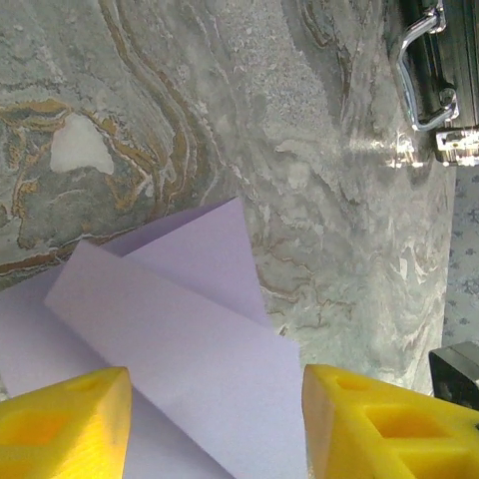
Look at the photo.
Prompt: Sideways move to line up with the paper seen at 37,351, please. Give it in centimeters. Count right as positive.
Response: -5.2

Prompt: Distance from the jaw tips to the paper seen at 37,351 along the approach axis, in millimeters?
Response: 19

